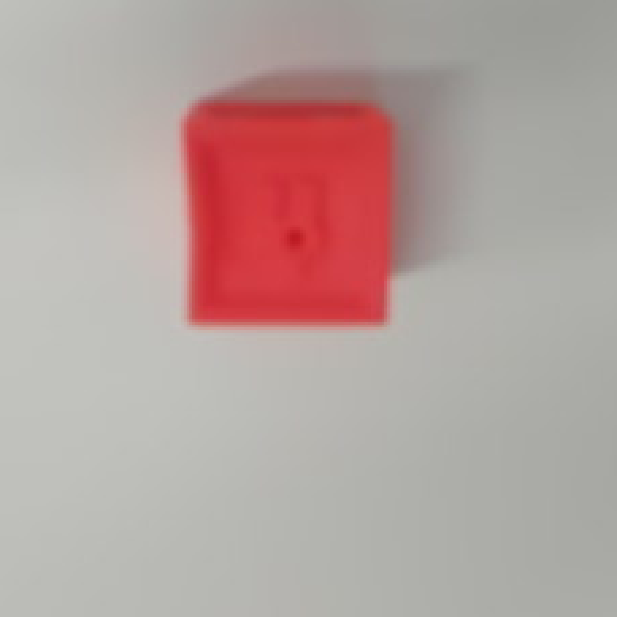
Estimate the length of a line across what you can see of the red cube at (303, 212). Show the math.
Actual span: about 5.4 cm
Edge pixels: (188, 212), (393, 212)
Span in pixels = 393 - 188 = 205 px
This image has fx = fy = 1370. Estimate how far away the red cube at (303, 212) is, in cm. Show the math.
Distance from the camera = focal length * actual span / span in pixels = 1370 * 5.4 / 205 = 36.1 cm
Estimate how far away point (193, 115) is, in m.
0.393
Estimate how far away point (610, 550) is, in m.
0.437
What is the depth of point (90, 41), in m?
0.395
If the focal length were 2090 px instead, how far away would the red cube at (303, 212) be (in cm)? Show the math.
Distance from the camera = focal length * actual span / span in pixels = 2090 * 5.4 / 205 = 55.1 cm
